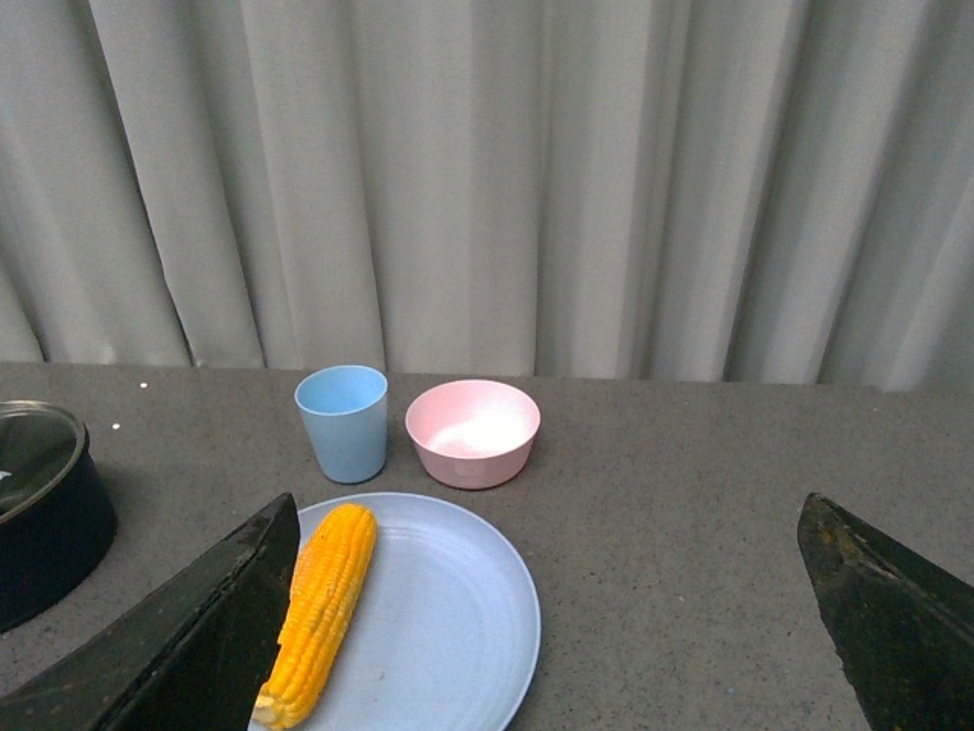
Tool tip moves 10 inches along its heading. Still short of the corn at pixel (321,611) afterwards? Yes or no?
no

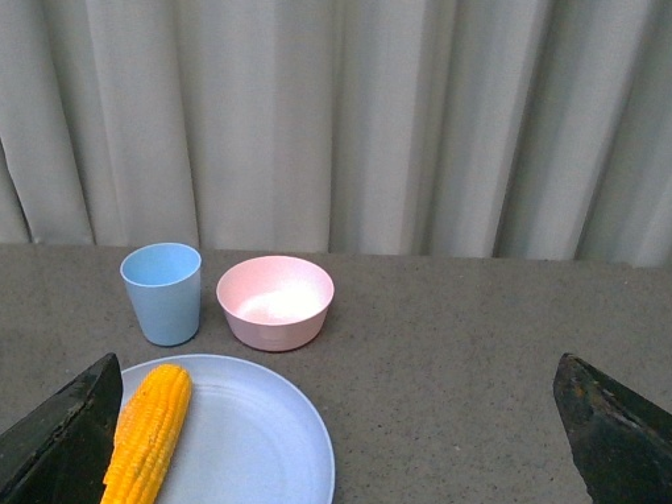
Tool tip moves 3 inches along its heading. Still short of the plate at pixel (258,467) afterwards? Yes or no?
yes

